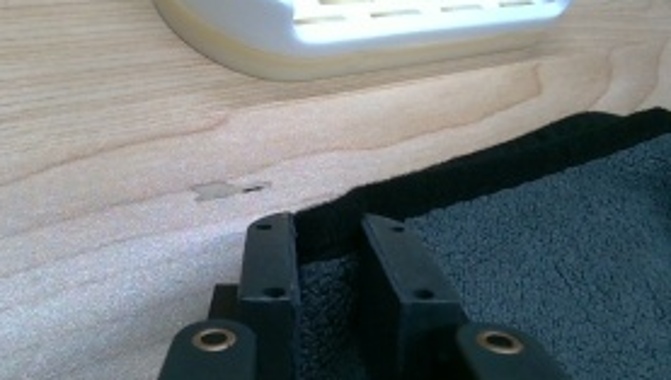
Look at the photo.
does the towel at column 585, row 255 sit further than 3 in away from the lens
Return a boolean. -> true
